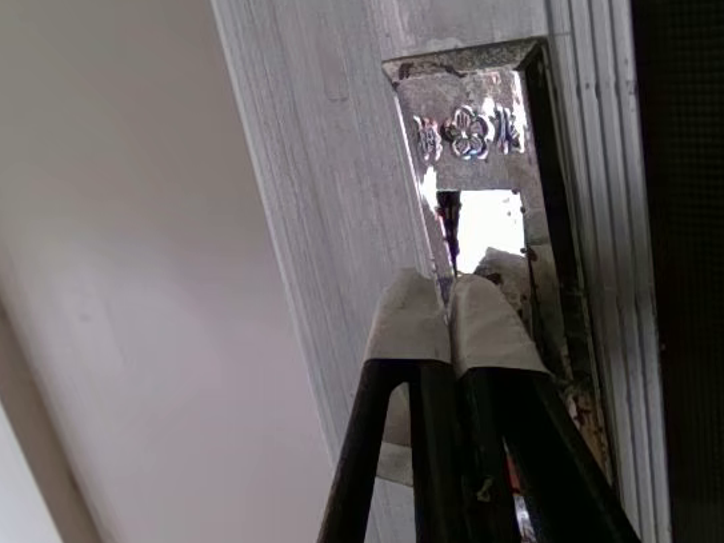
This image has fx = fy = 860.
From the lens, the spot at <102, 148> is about 51.4 centimetres away.
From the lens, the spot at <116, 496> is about 74.2 centimetres away.
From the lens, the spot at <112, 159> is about 51.4 centimetres away.
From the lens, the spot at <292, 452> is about 52.9 centimetres away.
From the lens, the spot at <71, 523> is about 81.7 centimetres away.
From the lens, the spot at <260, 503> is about 58.4 centimetres away.
